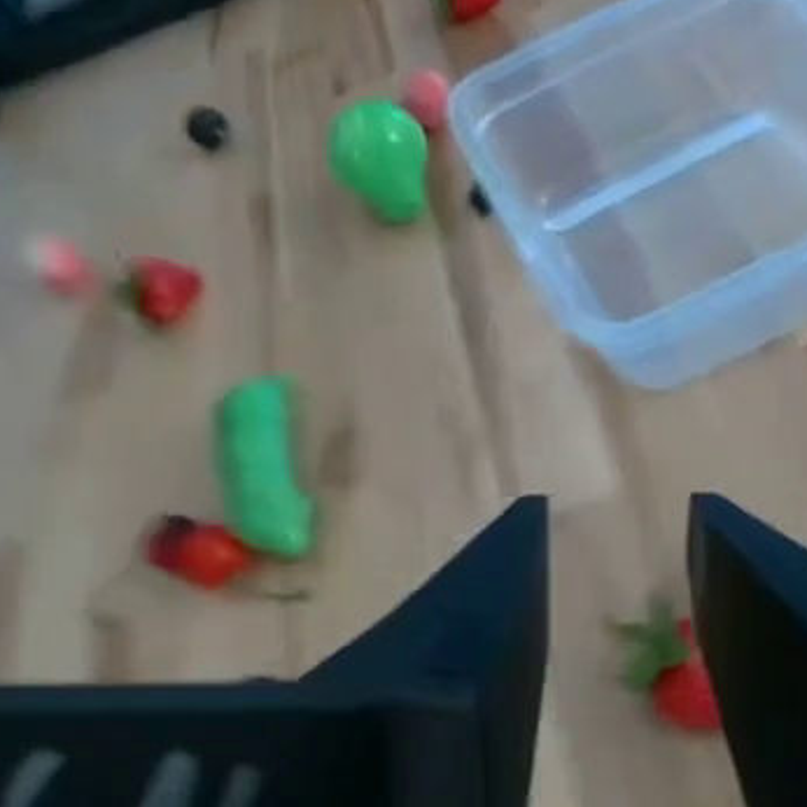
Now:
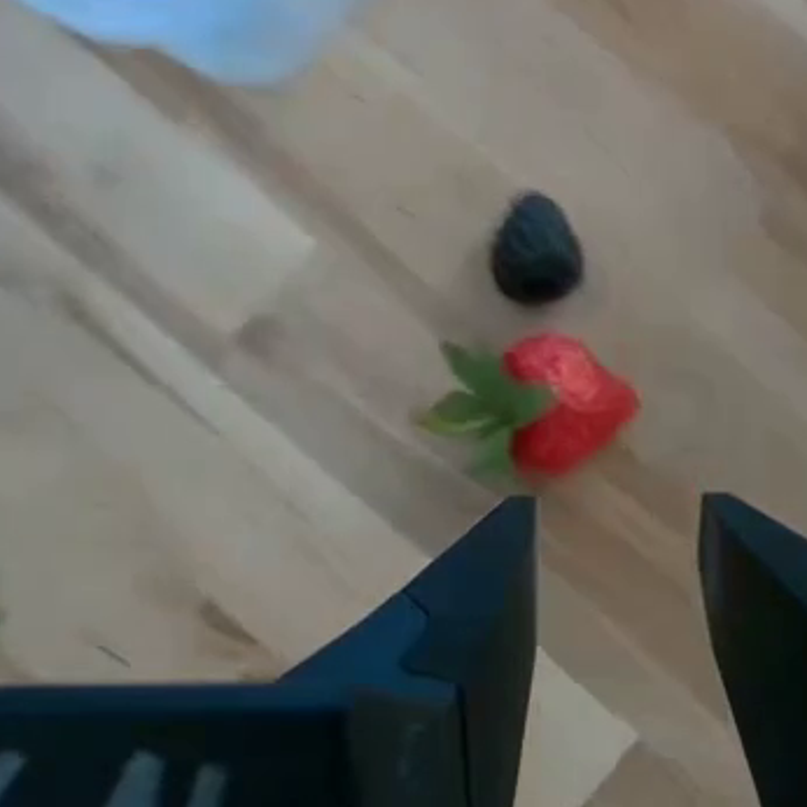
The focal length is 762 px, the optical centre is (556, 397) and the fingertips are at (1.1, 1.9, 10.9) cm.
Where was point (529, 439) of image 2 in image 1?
[668, 681]
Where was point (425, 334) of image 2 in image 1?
[641, 576]
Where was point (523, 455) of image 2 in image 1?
[660, 691]
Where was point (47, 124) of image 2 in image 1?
[516, 355]
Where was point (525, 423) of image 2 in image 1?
[669, 665]
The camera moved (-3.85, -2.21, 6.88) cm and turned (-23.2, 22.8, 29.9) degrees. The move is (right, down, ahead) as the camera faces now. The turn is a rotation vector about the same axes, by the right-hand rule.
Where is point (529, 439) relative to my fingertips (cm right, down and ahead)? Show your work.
In image 1: (668, 681)
Lens distortion: small
Without the rotation = (668, 681) rotated by (23.2, -22.8, -29.9) degrees = (415, 359)
Shift in x = 415 - 529 = -114 px
Pixels from centre = 415 - 556 = -141 px
Depth = (focal length * move right - pixels from centre * move ahead) / shift = (762 * (-3.85) - (-141) * 6.88) / (-114) = (-2933.7 - (-970.08)) / (-114) = -1963.62 / (-114) = 17.2 cm
Right of the camera = (x - centre x) * depth / focal length = (529 - 556) * 17.2 / 762 = -0.6 cm
Down from the camera = (y - centre y) * depth / focal length = (439 - 397) * 17.2 / 762 = 0.9 cm
Offset = (right, down, depth) - fingertips = (-0.6, 0.9, 17.2) - (1.1, 1.9, 10.9) = (-1.7, -1.0, 6.3) cm
Is that point where the fingertips would close? no
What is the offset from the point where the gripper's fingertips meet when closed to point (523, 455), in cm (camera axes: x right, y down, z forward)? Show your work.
In image 1: (660, 691)
Lens distortion: small
Without the rotation = (660, 691) rotated by (23.2, -22.8, -29.9) degrees = (413, 371)
Shift in x = 413 - 523 = -110 px
Pixels from centre = 413 - 556 = -143 px
Depth = (focal length * move right - pixels from centre * move ahead) / shift = (762 * (-3.85) - (-143) * 6.88) / (-110) = (-2933.7 - (-983.84)) / (-110) = -1949.86 / (-110) = 17.7 cm
Right of the camera = (x - centre x) * depth / focal length = (523 - 556) * 17.7 / 762 = -0.8 cm
Down from the camera = (y - centre y) * depth / focal length = (455 - 397) * 17.7 / 762 = 1.3 cm
Offset = (right, down, depth) - fingertips = (-0.8, 1.3, 17.7) - (1.1, 1.9, 10.9) = (-1.9, -0.6, 6.8) cm
Is that point where the fingertips would close? no
